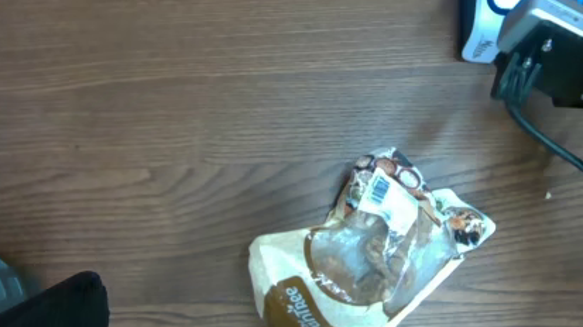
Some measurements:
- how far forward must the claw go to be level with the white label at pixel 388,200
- Close to 9.9 inches.
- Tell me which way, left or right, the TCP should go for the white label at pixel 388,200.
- Right, I think.
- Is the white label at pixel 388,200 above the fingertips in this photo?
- Yes.
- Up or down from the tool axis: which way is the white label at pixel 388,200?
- It's down.
